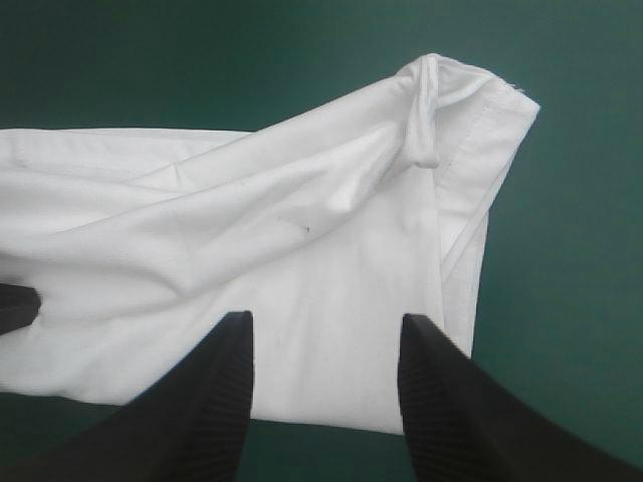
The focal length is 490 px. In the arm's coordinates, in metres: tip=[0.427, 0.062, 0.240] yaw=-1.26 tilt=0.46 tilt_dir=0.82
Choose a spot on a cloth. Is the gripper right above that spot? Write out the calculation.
Cloth: at (334, 221)
Going straight down, the gripper lands at: (387, 289)
Gap right in the image ≈ -0.028 m
Gap up in the image ≈ 0.036 m
Image right, in the arm's axes = (cos(yaw), sin(yaw)) = (cos(-1.26), sin(-1.26)) = (0.306, -0.952)
Image up, in the arm's axes = (-sin(yaw), cos(yaw)) = (0.952, 0.306)
Move = gap right * image right + gap up * image up = -0.028 * (0.306, -0.952) + 0.036 * (0.952, 0.306) = (0.026, 0.038) m
Goal = tip + move = (0.427, 0.062) + (0.026, 0.038) = (0.453, 0.100) m
Length of the move = sqrt(0.026^2 + 0.038^2) = 0.046 m
Lined up (within 0.02 m)? 0.046 >= 0.02, so no
